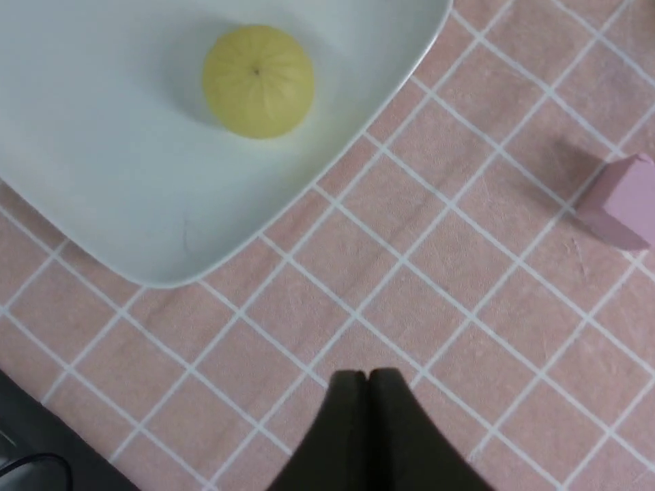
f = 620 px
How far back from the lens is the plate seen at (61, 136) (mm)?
approximately 343 mm
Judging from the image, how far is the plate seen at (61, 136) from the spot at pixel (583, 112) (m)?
approximately 0.284 m
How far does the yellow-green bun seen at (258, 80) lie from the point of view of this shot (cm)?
approximately 29.9 cm
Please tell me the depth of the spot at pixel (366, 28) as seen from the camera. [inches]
approximately 13.2 in
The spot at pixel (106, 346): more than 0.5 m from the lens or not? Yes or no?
no
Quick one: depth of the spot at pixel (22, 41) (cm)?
approximately 34.6 cm
